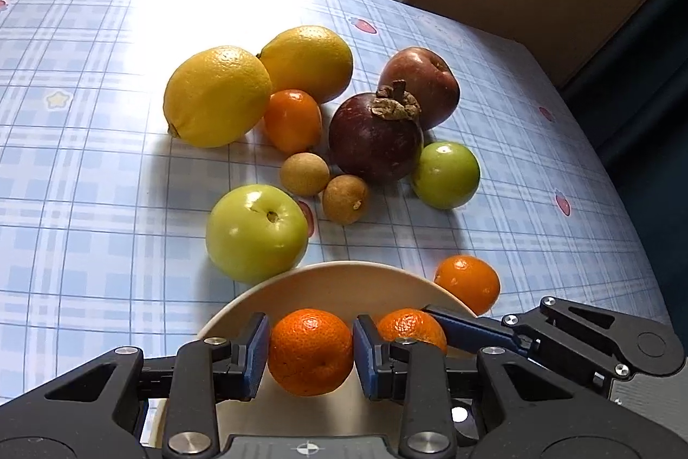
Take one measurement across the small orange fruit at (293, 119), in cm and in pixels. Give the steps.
Actual span ≈ 3.9 cm
Opposite edges: (285, 155), (301, 91)
Span in pixels = √((301 − 285)² + (155 − 91)²) = 66 px
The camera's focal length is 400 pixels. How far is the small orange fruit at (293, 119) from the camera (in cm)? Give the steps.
Depth = focal length × actual span ÷ span in pixels = 400 × 3.9 ÷ 66 = 23.6 cm
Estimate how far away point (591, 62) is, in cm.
53.9
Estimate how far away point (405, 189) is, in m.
0.271
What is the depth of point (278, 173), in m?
0.238
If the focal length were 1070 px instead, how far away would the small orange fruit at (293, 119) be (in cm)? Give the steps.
Depth = focal length × actual span ÷ span in pixels = 1070 × 3.9 ÷ 66 = 63.2 cm
